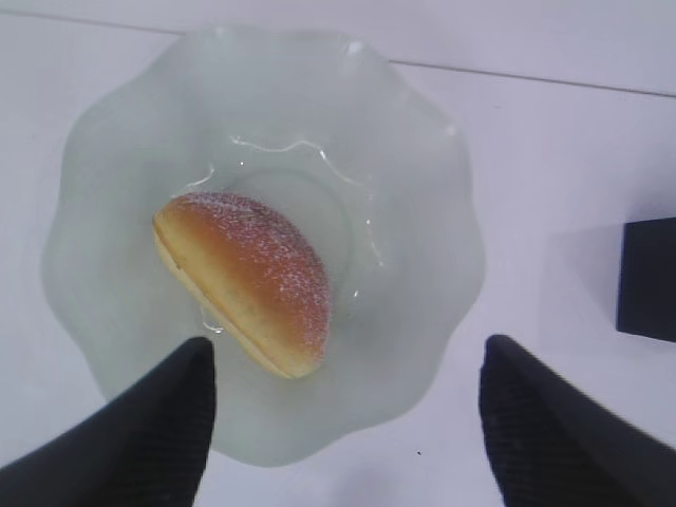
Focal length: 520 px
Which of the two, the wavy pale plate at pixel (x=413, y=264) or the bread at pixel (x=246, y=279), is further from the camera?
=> My answer is the wavy pale plate.
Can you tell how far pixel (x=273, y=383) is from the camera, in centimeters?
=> 29.6 centimeters or so.
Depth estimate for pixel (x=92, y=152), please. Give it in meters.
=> The depth is 0.252 meters.
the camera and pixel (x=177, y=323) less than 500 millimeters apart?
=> yes
